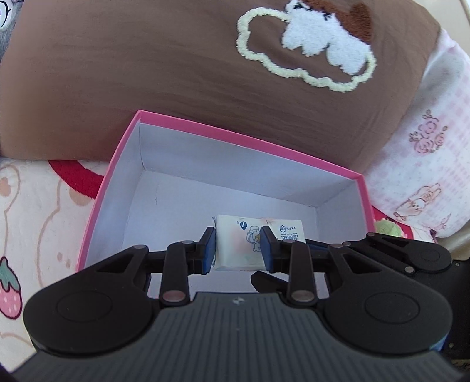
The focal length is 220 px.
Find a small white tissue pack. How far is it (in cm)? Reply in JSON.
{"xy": [239, 248], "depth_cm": 14.8}
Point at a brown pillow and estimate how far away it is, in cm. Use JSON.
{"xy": [147, 73], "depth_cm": 18.2}
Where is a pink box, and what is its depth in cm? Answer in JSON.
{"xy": [235, 138], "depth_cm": 22.2}
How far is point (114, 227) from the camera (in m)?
0.189
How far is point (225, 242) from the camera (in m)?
0.147
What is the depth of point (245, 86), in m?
0.201
